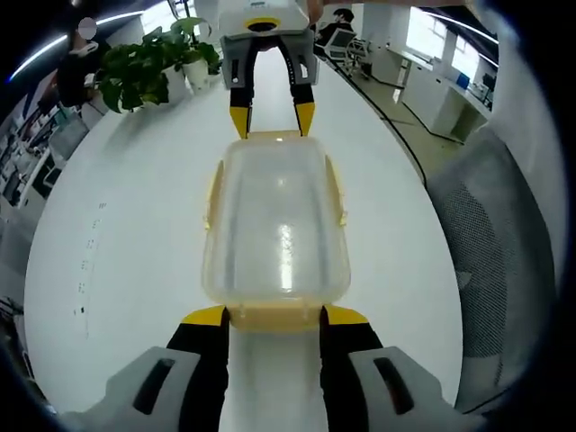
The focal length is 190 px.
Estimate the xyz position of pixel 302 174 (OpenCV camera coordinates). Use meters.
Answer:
(0.023, -0.055, 0.234)

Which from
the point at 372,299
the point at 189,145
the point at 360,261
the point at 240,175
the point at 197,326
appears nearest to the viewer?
the point at 197,326

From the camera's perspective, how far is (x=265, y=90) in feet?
1.41

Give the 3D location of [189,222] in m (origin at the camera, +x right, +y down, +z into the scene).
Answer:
(-0.127, 0.006, 0.234)

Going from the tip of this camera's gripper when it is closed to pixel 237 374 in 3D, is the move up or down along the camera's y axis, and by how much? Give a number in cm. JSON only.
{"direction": "down", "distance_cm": 11.1}

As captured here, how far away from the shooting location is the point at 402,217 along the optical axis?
0.23 meters

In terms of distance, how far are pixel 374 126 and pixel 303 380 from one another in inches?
17.35

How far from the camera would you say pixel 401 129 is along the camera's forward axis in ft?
5.48

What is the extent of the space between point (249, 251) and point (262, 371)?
13.0 centimetres

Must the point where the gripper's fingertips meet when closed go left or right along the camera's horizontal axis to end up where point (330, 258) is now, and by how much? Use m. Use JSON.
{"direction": "right", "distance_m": 0.050}

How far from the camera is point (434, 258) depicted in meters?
0.20

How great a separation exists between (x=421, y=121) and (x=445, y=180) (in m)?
2.53

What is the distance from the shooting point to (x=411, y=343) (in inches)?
5.76

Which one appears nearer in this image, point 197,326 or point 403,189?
point 197,326

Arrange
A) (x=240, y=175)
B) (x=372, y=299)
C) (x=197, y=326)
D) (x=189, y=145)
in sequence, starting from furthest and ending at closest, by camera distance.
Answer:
1. (x=189, y=145)
2. (x=240, y=175)
3. (x=372, y=299)
4. (x=197, y=326)

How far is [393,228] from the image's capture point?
22.1cm

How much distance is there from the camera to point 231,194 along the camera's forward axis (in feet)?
0.73

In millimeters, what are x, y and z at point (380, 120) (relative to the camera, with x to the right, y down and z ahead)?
(217, -221, 350)

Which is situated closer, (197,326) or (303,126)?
(197,326)

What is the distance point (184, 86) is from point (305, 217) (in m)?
0.54

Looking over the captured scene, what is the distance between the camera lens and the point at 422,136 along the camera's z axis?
1637 millimetres

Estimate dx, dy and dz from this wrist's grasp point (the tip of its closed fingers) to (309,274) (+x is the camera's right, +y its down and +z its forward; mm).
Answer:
(27, 5, 56)

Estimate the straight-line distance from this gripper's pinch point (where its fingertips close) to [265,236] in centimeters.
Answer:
8.5

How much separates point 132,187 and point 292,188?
0.30 meters

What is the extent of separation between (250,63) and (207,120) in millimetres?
263

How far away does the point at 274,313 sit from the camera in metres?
0.11

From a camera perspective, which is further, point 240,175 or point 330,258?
point 240,175
